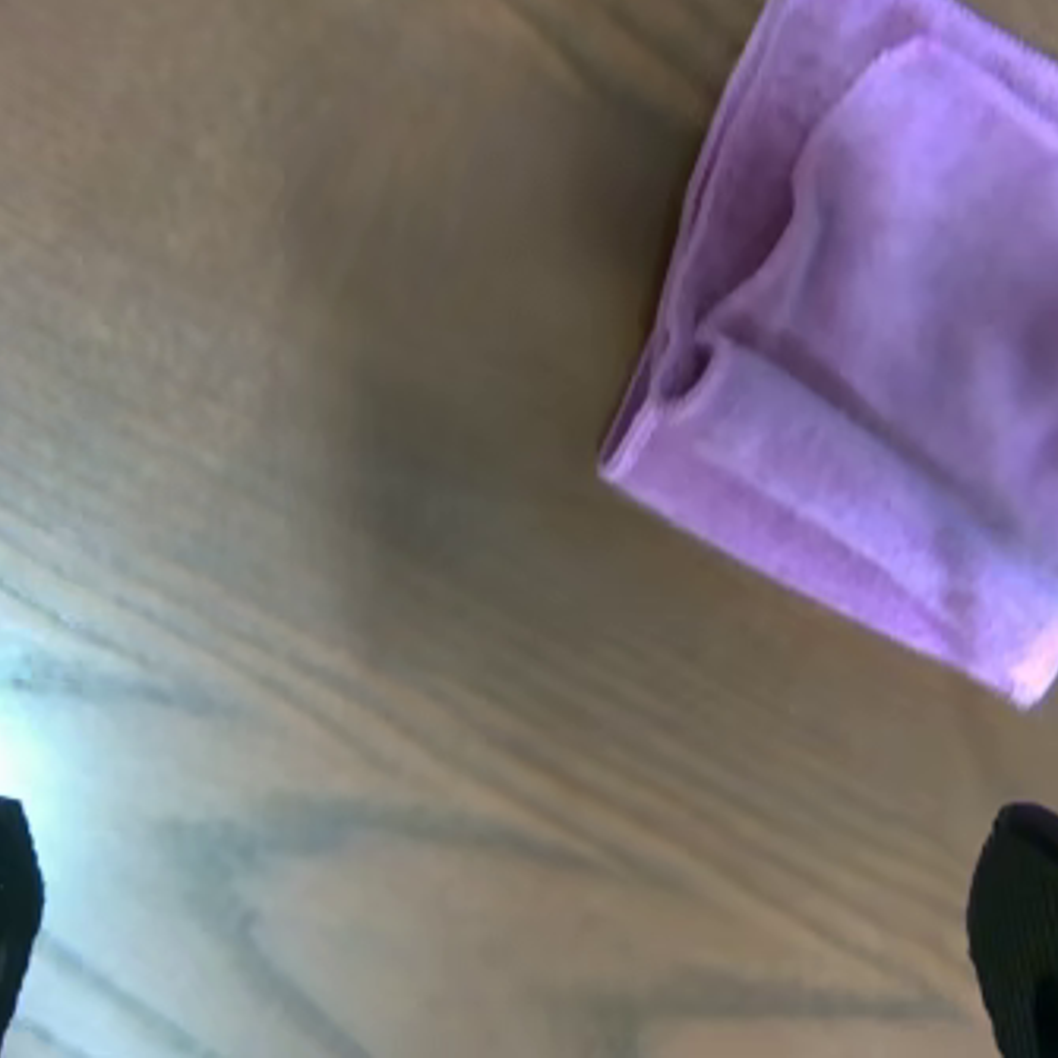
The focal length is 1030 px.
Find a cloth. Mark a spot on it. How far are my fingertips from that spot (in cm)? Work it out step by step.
Where the fingertips would meet: at (484, 854), depth: about 9.5 cm
Cloth: at (945, 285), depth: about 27.1 cm
Ahead = object depth - fingertip depth = 27.1 - 9.5 = 17.6 cm
Right of the fingertips: about 12.1 cm
Down from the fingertips: about -8.8 cm
Total distance = sqrt(ahead^2 + right^2 + down^2) = sqrt(17.6^2 + 12.1^2 + (-8.8)^2) = 23.1 cm
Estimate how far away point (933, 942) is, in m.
0.286
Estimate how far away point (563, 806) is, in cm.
26.3
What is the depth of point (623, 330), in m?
0.270
